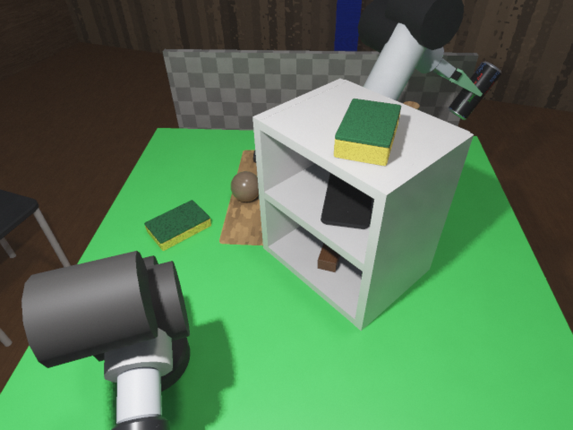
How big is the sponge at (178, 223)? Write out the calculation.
True size ≈ 11.6 cm
Opposite edges: (152, 237), (204, 211)
Size in pixels = √((204 − 152)² + (237 − 211)²) = 58 px
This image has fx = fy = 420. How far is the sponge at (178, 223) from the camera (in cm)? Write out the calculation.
Depth = focal length × true size / size in pixels = 420 × 11.6 / 58 = 84.0 cm
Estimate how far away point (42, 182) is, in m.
2.545
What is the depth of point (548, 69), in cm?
294.3
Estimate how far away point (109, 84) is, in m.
3.541
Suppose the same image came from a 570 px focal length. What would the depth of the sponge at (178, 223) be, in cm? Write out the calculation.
Depth = focal length × true size / size in pixels = 570 × 11.6 / 58 = 114.0 cm
